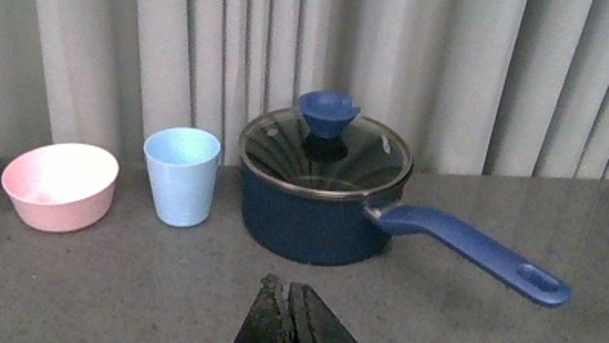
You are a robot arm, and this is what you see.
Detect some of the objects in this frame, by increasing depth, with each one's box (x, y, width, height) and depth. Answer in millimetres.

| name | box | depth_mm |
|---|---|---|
| blue saucepan | [239, 92, 332, 214] | 544 |
| light blue cup | [144, 127, 76, 100] | 647 |
| pink bowl | [2, 144, 117, 89] | 666 |

